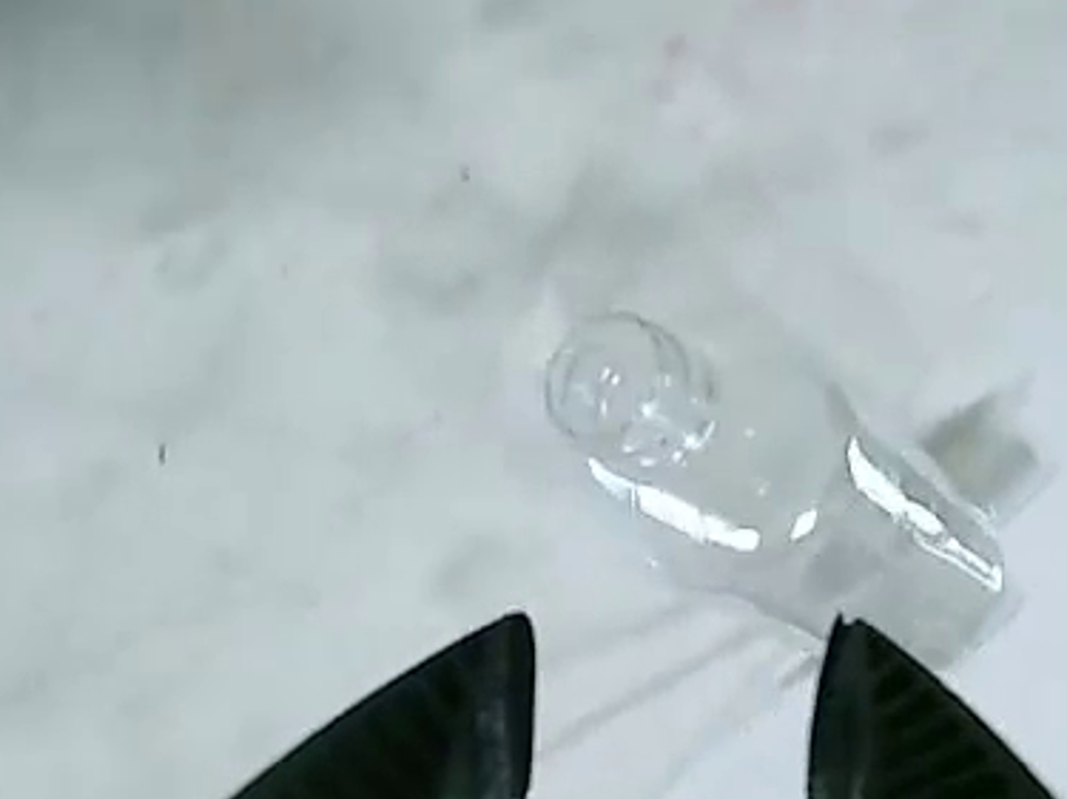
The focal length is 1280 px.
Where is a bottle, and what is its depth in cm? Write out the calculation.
Position in the image: (769, 499)
Edges: (730, 589), (817, 379)
Span in pixels = sqrt((817 - 730)^2 + (589 - 379)^2) = 227 px
Physical span ≈ 4.3 cm
Depth = focal length * physical span / span in pixels = 1280 * 4.3 / 227 = 24.2 cm
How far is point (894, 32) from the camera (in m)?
0.19
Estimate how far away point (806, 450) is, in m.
0.23
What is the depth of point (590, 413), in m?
0.19
